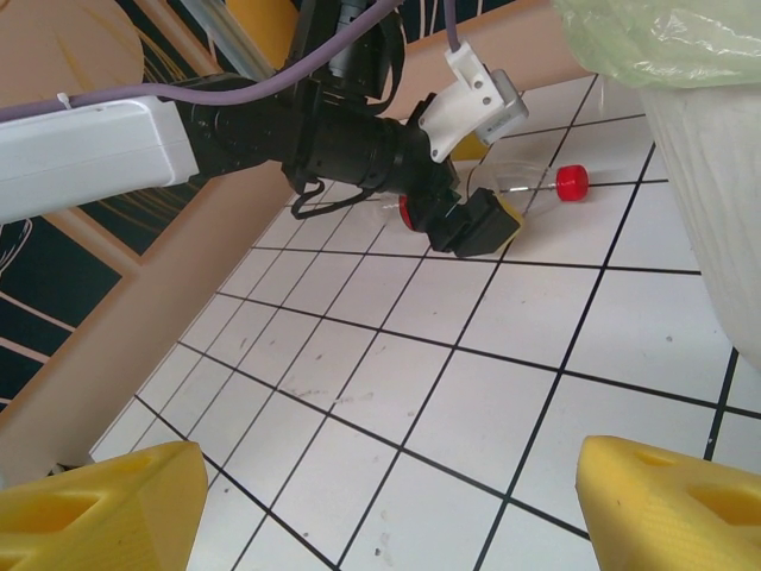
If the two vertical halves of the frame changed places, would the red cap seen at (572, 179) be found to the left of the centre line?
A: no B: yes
B
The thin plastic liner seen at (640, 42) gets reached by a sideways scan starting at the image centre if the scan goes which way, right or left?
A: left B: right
B
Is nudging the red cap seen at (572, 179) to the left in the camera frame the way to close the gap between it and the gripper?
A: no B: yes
B
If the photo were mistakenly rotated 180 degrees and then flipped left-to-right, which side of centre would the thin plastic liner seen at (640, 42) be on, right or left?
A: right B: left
A
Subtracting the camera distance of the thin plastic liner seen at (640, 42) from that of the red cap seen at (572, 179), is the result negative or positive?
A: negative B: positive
B
